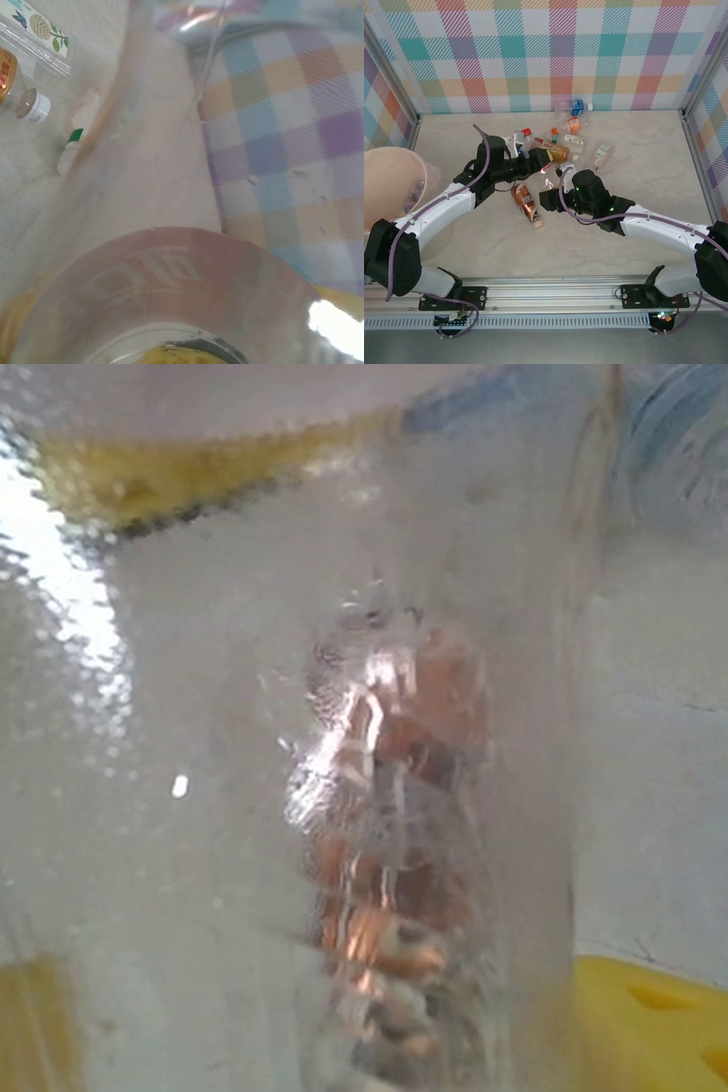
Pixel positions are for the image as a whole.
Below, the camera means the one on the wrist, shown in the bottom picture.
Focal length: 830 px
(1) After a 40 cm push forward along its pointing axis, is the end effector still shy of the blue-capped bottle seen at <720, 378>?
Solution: no
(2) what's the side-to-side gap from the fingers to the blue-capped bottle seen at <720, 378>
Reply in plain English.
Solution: The lateral move that lines the hand up with the blue-capped bottle seen at <720, 378> is 11.7 cm to the right.
